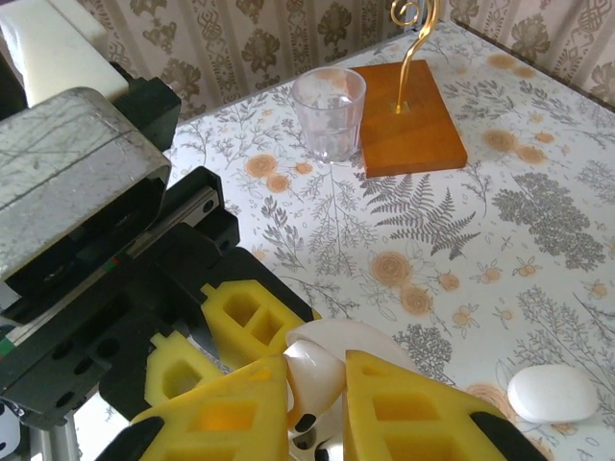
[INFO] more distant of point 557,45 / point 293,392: point 557,45
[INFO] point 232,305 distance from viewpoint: 5.0 inches
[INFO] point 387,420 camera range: 2.9 inches
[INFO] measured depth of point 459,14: 25.9 inches
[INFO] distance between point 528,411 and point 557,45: 20.1 inches
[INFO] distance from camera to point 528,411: 11.0 inches
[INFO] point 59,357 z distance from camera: 4.3 inches
